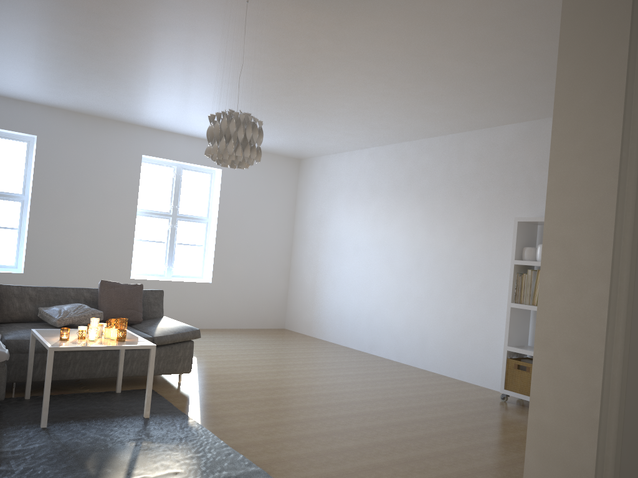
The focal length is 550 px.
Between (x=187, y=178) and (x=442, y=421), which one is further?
(x=187, y=178)

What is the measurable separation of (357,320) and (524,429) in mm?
3432

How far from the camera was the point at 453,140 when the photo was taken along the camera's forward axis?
6.44m

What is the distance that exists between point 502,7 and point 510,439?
2954 millimetres

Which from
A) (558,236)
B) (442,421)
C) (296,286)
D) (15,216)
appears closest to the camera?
(558,236)

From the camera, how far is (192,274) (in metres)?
8.35

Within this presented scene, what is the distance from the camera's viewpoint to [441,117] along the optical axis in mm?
5794

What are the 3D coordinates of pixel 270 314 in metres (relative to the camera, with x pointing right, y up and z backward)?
(-0.79, -1.08, -8.88)

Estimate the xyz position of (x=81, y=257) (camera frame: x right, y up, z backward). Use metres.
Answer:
(-3.09, -0.13, -7.19)

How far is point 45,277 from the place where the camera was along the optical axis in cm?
695

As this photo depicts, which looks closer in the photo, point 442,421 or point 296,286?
point 442,421

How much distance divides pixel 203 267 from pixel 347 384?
380 centimetres

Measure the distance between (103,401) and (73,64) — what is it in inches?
122

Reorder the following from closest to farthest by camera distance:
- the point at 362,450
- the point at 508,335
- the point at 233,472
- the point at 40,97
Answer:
the point at 233,472, the point at 362,450, the point at 508,335, the point at 40,97

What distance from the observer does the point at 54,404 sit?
12.8 ft

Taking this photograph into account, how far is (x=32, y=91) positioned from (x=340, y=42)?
405cm

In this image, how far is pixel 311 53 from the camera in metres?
4.32

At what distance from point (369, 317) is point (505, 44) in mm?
4305

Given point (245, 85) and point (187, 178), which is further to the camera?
point (187, 178)

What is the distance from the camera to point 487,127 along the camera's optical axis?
6.05m

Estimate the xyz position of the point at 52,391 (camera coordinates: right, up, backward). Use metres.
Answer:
(-2.05, -1.10, -4.23)

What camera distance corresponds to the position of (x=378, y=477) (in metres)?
3.12

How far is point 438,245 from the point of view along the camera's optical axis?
6502 mm
